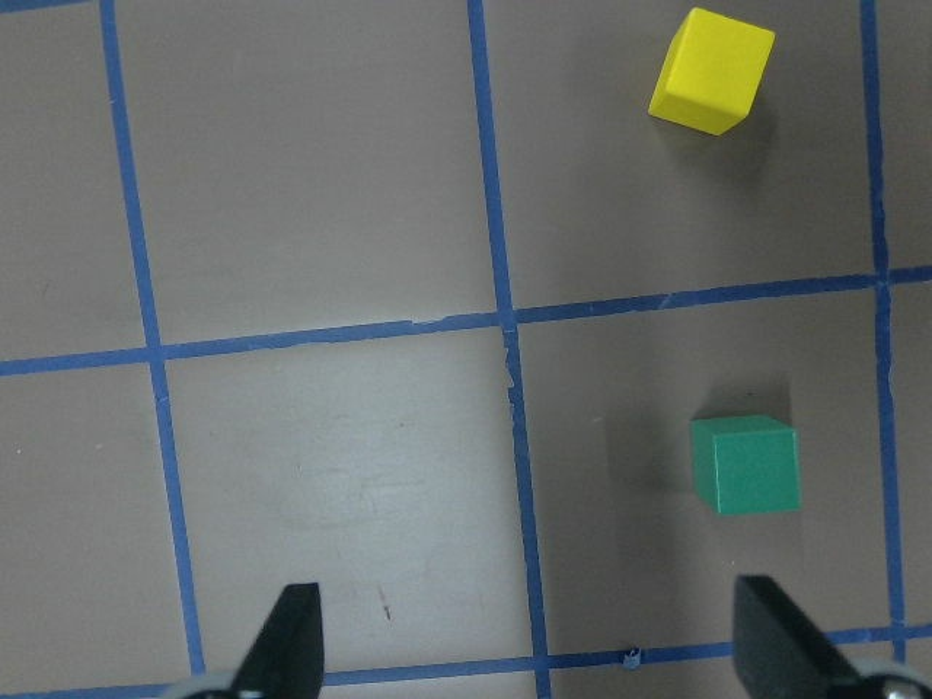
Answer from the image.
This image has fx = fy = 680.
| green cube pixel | (746, 463) |
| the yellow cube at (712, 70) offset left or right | Right: 12.3 centimeters |
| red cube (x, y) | No red cube in view |
